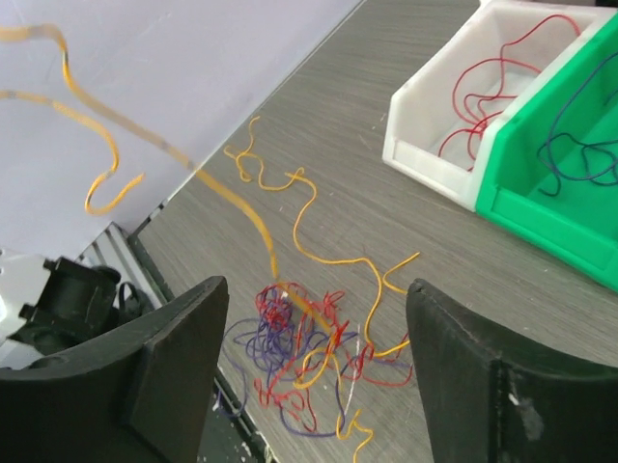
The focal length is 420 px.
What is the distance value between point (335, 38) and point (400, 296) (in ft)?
1.635

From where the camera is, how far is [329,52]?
67.0 centimetres

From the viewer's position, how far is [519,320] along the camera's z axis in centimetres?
29.9

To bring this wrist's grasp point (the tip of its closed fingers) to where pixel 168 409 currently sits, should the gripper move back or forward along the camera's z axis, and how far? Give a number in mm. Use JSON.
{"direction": "back", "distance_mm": 55}

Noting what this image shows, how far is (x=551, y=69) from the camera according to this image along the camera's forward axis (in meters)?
0.311

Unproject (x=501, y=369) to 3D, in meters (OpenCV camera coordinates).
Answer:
(0.033, 0.024, 0.070)

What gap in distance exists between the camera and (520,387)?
2.50 inches

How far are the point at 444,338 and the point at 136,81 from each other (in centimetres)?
67.9

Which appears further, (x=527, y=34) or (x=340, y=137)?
(x=340, y=137)

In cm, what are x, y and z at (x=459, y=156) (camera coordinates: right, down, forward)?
(14.9, -7.4, 40.9)

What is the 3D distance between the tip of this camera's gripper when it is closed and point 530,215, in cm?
21.8

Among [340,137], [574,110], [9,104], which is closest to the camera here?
[574,110]

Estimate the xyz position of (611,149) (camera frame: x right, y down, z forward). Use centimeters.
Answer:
(24.7, -6.7, 33.0)

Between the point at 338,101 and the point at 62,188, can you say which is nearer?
the point at 338,101

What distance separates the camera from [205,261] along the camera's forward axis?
534 millimetres

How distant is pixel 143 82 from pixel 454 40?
1.572 ft

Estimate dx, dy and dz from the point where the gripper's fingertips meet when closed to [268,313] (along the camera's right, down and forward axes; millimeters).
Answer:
(-42, 64, 278)

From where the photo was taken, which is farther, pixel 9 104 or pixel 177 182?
pixel 177 182

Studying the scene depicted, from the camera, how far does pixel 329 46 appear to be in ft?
2.233

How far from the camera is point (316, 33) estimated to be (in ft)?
2.582

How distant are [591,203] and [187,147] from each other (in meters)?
0.618

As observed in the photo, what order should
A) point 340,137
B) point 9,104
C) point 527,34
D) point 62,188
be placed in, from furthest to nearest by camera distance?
point 62,188 → point 9,104 → point 340,137 → point 527,34

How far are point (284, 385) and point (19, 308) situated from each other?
23.3 cm

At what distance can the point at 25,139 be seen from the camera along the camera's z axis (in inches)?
23.79

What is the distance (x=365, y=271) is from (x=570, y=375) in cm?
33.7

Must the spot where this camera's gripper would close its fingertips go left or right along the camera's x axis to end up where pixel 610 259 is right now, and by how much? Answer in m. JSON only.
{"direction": "right", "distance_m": 0.187}

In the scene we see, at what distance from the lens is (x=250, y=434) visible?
0.363 m
